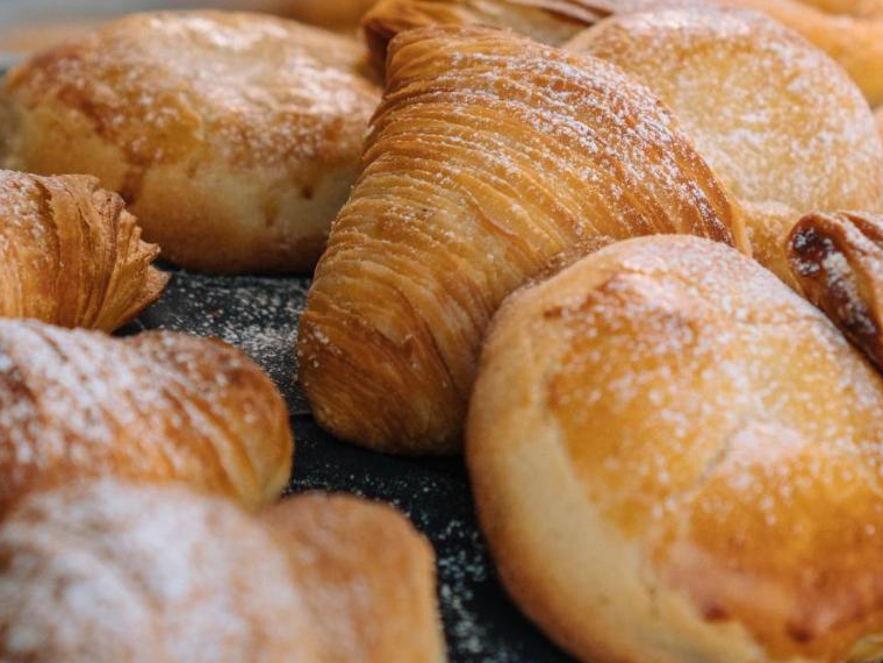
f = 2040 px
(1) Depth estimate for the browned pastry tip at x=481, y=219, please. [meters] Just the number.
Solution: 0.428
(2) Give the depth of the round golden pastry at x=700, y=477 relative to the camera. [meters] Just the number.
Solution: 0.377
